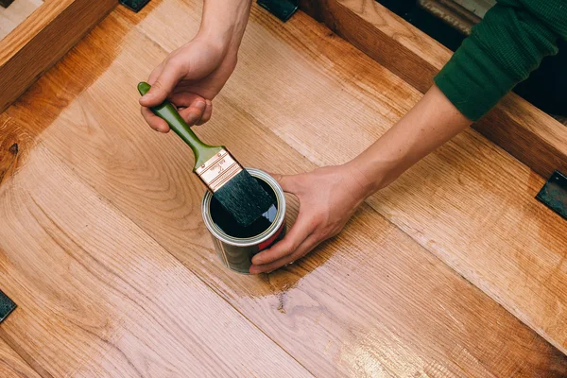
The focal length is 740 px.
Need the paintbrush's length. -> 20 centimeters
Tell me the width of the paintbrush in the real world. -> 4 centimeters
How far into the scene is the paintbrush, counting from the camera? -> 84 centimeters
